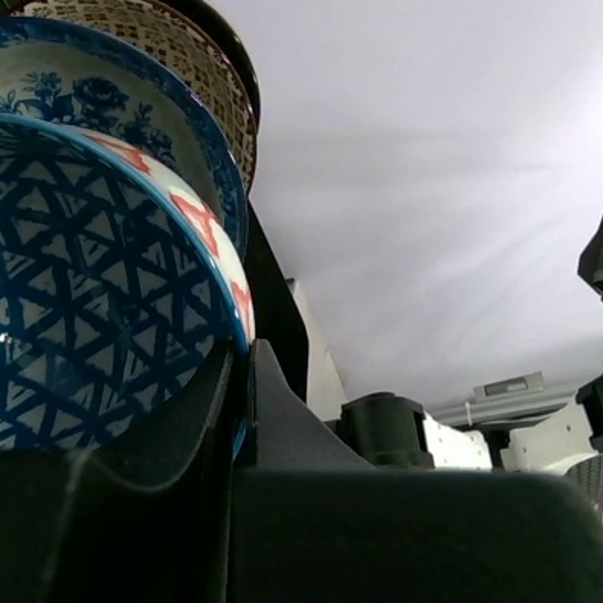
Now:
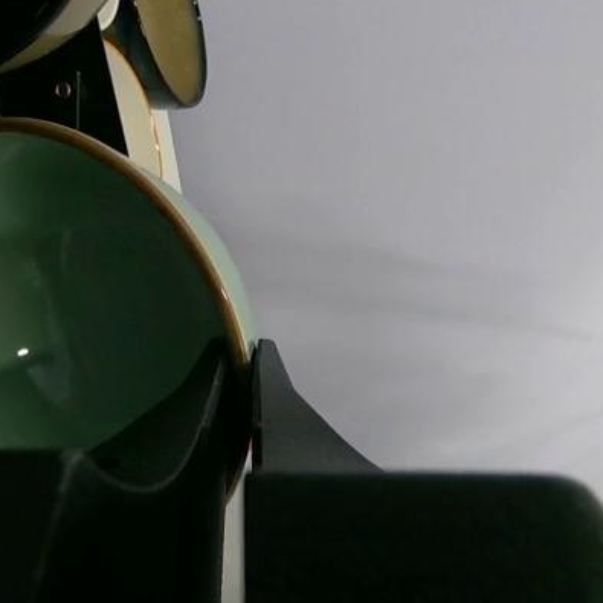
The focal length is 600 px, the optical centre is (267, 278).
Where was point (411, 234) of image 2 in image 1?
[395, 117]
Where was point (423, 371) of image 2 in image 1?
[421, 216]
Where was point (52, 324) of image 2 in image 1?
hidden
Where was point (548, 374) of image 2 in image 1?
[514, 199]
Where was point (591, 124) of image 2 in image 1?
[523, 2]
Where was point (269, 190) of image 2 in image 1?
[279, 105]
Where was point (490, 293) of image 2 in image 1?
[463, 149]
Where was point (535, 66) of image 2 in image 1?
out of view
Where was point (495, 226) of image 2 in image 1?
[459, 98]
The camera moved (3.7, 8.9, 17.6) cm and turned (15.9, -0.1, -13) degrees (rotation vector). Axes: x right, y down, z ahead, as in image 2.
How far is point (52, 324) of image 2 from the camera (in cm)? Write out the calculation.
Match in image 1: hidden, so can't triangulate
Depth ~ 18.2 cm
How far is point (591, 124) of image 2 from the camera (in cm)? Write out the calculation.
Match in image 1: (523, 2)
Lens distortion: small
Corrected for the turn = (523, 2) rotated by (-15.9, 0.1, 13) degrees = (540, 242)
Shift in y = 242 - 124 = 118 px
Pixels from centre = 242 - 278 = -36 px
Depth = (focal length * move down - pixels from centre * move ahead) / shift = (600 * 8.9 - (-36) * 17.6) / 118 = (5340 - (-633.6)) / 118 = 5973.6 / 118 = 50.6 cm
